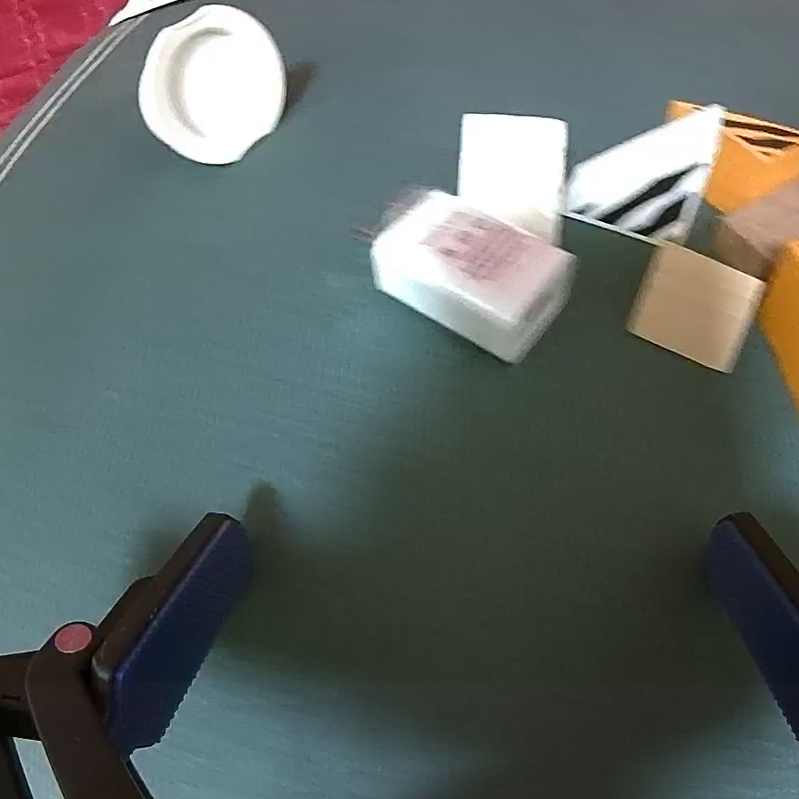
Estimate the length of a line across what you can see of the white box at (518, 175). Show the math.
True size ≈ 3.3 cm
Edges: (458, 171), (565, 179)
Size in the image = sqrt((565 - 458)^2 + (179 - 171)^2) = 107 px
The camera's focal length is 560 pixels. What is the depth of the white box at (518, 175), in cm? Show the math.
Distance = focal length * true size / size in the image = 560 * 3.3 / 107 = 17.3 cm
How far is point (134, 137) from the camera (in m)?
0.22
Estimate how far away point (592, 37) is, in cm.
27.1
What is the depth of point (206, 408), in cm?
13.3
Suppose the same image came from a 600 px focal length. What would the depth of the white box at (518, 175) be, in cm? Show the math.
Distance = focal length * true size / size in the image = 600 * 3.3 / 107 = 18.5 cm
